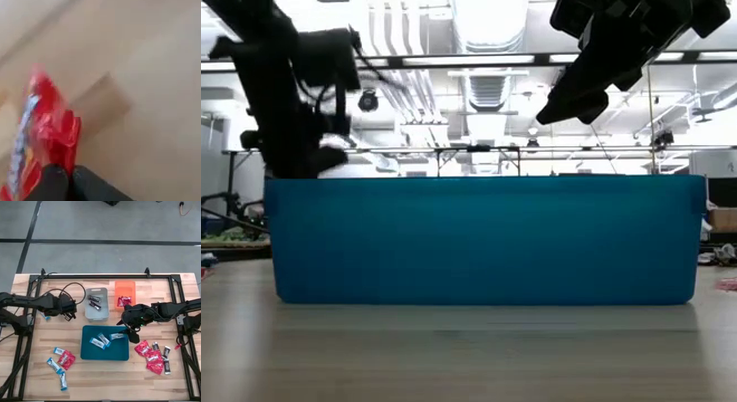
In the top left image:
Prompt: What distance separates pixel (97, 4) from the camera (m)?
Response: 0.176

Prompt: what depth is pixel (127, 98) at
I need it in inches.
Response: 6.5

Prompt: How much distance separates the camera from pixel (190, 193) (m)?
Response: 0.154

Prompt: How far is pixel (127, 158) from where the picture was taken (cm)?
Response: 16.1

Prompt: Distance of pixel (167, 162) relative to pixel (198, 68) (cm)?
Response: 4.8

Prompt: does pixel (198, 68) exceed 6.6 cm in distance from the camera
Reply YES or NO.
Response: YES

